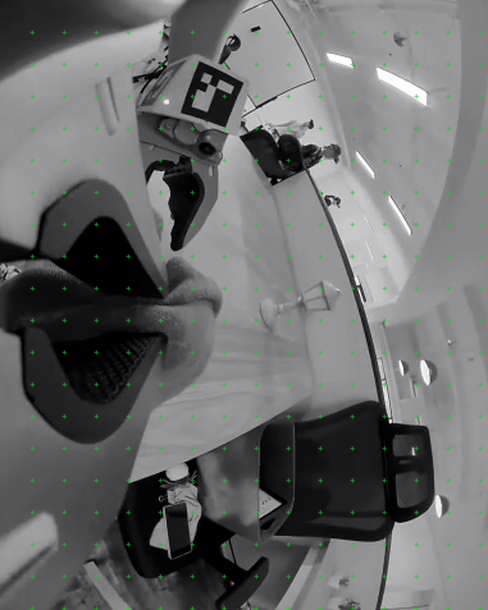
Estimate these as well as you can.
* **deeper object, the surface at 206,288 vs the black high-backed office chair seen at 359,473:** black high-backed office chair seen at 359,473
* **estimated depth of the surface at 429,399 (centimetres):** 382
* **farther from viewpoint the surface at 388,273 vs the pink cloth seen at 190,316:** surface at 388,273
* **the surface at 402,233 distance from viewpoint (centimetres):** 400
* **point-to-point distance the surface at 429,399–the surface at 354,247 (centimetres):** 501
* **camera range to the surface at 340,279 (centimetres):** 78
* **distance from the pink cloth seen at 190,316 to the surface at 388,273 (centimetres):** 556
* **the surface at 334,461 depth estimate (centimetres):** 51
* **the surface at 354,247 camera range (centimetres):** 471
